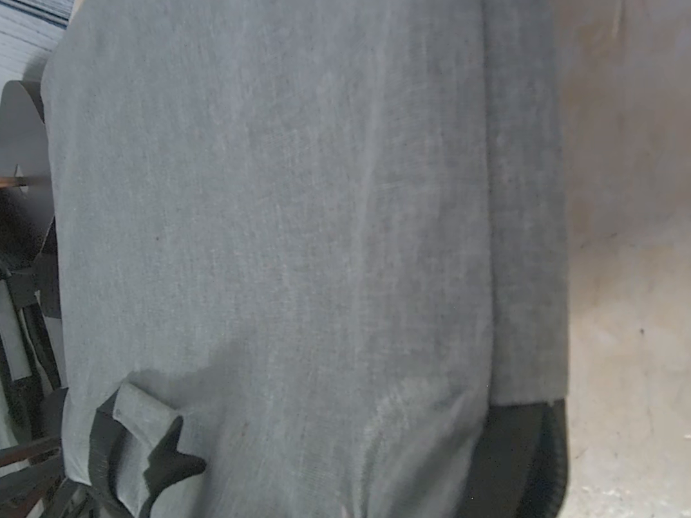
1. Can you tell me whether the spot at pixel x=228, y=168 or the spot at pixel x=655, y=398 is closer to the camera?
spot at pixel x=655, y=398
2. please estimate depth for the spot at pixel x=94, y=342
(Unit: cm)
28.8
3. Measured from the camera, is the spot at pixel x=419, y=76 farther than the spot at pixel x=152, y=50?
no
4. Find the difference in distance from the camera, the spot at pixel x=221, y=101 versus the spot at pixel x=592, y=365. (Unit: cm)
2.7
